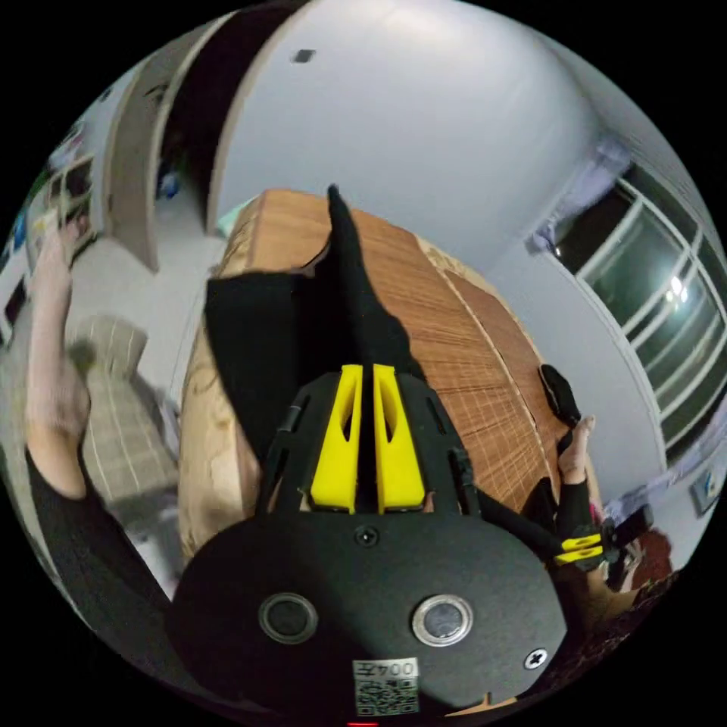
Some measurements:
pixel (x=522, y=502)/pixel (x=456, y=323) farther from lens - Pixel (x=456, y=323)
